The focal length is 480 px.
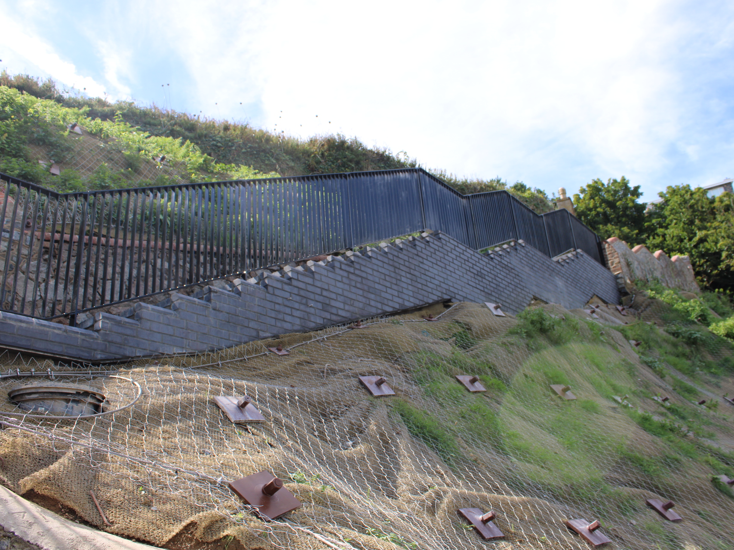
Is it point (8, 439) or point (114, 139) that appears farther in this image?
point (114, 139)

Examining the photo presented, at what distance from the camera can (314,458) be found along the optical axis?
119 inches

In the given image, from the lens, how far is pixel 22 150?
308 inches

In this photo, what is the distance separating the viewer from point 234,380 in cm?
382

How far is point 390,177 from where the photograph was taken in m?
7.69

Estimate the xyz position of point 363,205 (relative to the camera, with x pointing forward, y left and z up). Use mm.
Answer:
(7182, 50, 1040)

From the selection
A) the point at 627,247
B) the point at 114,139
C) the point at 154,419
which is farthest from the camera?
the point at 627,247

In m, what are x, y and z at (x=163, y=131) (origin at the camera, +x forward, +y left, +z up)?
(13.23, 5.56, 3.93)

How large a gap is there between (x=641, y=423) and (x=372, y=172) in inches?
194

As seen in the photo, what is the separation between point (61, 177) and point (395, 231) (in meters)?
4.94

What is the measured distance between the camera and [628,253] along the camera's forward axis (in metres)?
14.8

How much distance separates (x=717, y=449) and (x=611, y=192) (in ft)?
65.1

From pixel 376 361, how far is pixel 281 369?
0.99 m

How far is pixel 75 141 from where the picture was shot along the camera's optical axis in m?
9.17

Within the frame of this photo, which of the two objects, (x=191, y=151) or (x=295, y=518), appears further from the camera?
(x=191, y=151)

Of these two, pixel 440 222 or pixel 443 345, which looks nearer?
pixel 443 345

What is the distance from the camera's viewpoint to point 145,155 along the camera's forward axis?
9903mm

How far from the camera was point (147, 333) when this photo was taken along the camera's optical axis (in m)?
4.45

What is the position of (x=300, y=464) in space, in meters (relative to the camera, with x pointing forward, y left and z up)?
(2.83, 0.39, -1.12)

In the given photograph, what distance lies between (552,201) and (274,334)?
17.7 m

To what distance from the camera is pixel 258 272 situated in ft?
20.1

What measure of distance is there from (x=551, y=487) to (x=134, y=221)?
4.48m

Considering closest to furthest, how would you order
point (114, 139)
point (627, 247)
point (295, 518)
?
point (295, 518), point (114, 139), point (627, 247)
